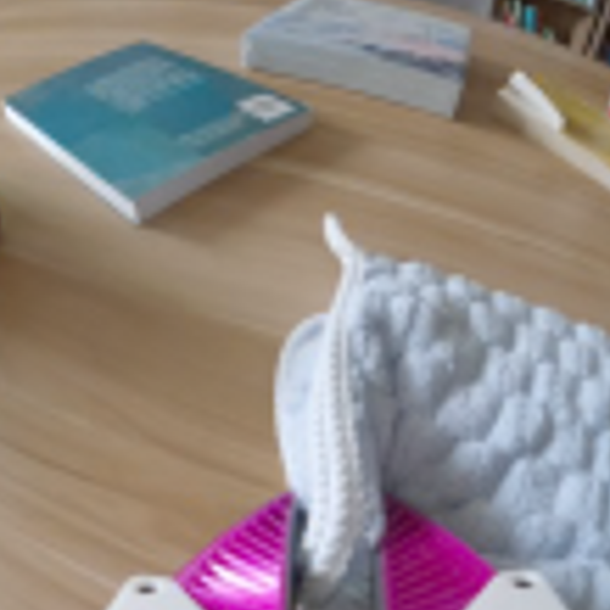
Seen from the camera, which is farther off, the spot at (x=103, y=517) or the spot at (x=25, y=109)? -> spot at (x=25, y=109)
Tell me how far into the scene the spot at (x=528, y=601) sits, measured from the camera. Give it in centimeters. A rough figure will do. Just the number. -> 8
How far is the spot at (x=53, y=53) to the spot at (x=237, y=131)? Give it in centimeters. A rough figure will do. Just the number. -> 36
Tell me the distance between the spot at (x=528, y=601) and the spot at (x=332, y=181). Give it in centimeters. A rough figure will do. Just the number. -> 30
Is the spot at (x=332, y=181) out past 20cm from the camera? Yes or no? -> Yes.
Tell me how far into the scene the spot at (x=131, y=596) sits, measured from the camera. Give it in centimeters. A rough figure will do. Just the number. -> 9
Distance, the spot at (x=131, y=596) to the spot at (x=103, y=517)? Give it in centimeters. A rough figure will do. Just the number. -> 10
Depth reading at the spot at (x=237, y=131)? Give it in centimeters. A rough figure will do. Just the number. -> 34
